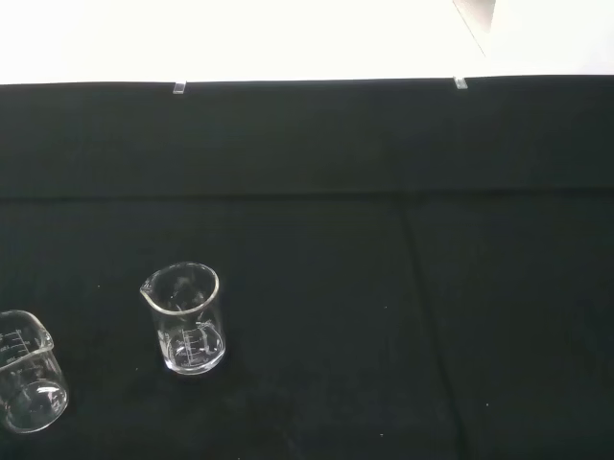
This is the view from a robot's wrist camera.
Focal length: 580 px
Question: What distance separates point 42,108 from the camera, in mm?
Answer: 986

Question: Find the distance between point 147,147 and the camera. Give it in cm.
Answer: 90

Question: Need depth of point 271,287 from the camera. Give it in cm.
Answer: 68

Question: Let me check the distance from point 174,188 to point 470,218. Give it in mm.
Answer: 409

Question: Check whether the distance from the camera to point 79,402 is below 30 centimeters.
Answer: No.

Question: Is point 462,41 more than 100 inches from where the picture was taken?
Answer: No.

